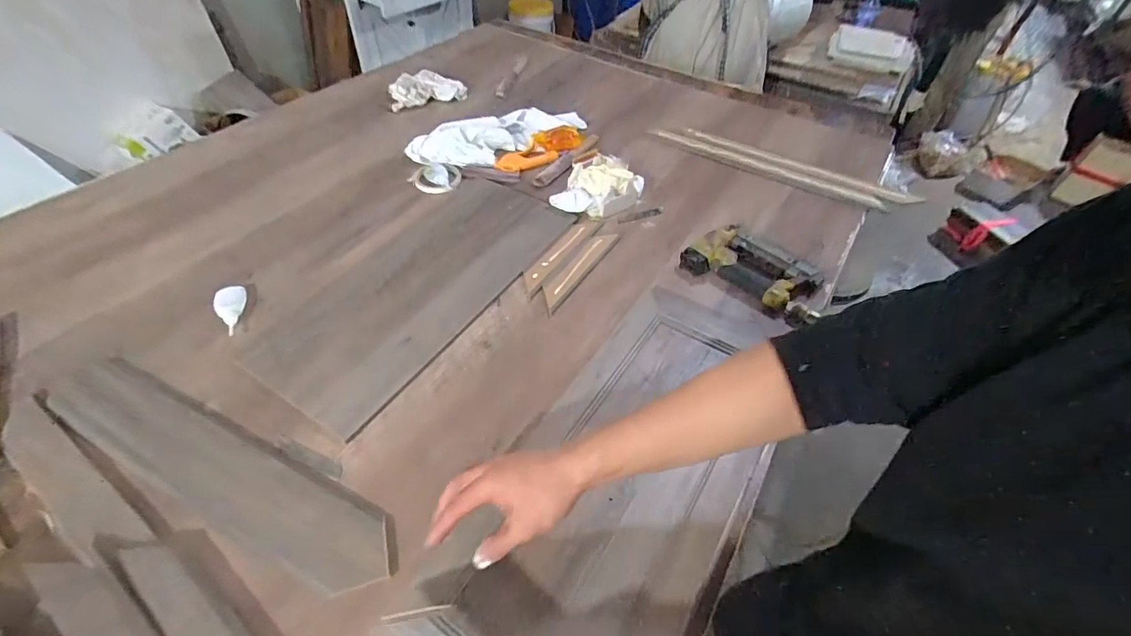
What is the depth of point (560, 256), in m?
0.832
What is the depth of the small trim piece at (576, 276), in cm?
81.5
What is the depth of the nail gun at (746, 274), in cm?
80.2
